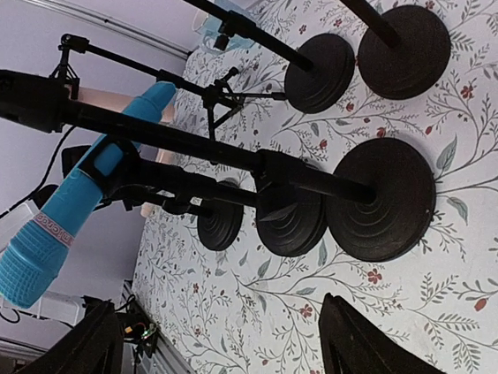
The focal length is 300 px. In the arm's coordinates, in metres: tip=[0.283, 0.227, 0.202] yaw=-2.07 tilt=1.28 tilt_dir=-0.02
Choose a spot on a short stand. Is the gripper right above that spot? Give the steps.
Short stand: at (404, 49)
Going straight down, the gripper lands at: (428, 297)
Error right in the picture ≈ 0.069 m, after correcting for the viewing angle (in raw pixels, the point is left of the landing spot)
Error up in the picture ≈ 0.212 m
Picture right, in the arm's axes = (cos(yaw), sin(yaw)) = (cos(-2.07), sin(-2.07)) = (-0.479, -0.878)
Picture up, in the arm's axes = (-sin(yaw), cos(yaw)) = (0.878, -0.479)
Move = error right × picture right + error up × picture up = 0.069 × (-0.479, -0.878) + 0.212 × (0.878, -0.479) = (0.153, -0.162) m
New position = tip + move = (0.283, 0.227) + (0.153, -0.162) = (0.436, 0.065) m
Distance to move = √(0.153² + (-0.162)²) = 0.223 m
Lined up (within 0.02 m)? 0.223 ≥ 0.02, so no
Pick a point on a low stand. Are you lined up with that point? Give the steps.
Low stand: at (320, 72)
Going straight down, the gripper lands at: (428, 297)
Error right in the picture ≈ -0.031 m
Error up in the picture ≈ 0.267 m
Picture right, in the arm's axes = (cos(yaw), sin(yaw)) = (cos(-2.07), sin(-2.07)) = (-0.479, -0.878)
Picture up, in the arm's axes = (-sin(yaw), cos(yaw)) = (0.878, -0.479)
Move = error right × picture right + error up × picture up = -0.031 × (-0.479, -0.878) + 0.267 × (0.878, -0.479) = (0.249, -0.101) m
New position = tip + move = (0.283, 0.227) + (0.249, -0.101) = (0.532, 0.126) m
Distance to move = √(0.249² + (-0.101)²) = 0.269 m
Lined up (within 0.02 m)? 0.269 ≥ 0.02, so no
